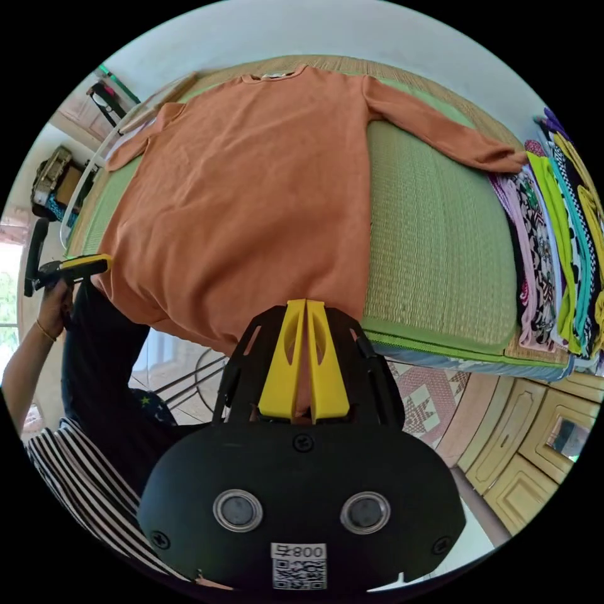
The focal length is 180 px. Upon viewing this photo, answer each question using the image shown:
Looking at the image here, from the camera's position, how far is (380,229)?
204 mm

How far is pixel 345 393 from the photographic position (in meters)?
0.065

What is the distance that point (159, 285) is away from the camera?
0.733 feet

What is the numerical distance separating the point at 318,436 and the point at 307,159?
30.8 centimetres

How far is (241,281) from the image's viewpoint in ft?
0.672

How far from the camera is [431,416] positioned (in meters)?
0.716

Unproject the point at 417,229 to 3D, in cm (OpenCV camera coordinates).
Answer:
(15.3, -10.5, 19.9)

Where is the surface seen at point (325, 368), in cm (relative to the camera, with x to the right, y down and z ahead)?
(0.9, 2.7, 7.5)

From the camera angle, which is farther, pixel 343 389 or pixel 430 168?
pixel 430 168

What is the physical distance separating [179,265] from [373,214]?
27.6 centimetres

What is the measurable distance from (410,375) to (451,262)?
73.2 centimetres

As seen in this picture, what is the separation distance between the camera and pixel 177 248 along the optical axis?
0.214 meters

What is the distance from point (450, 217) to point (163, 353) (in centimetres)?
157.0

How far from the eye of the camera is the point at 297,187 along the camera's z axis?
0.206m

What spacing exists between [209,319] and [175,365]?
1.156 meters

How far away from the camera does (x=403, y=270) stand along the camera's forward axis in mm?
199

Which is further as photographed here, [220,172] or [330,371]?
[220,172]

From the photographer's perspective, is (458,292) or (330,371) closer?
(330,371)

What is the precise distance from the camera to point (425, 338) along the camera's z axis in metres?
0.191

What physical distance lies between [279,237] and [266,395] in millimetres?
178

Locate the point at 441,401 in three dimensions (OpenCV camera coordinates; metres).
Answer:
(0.748, 0.520, 0.712)
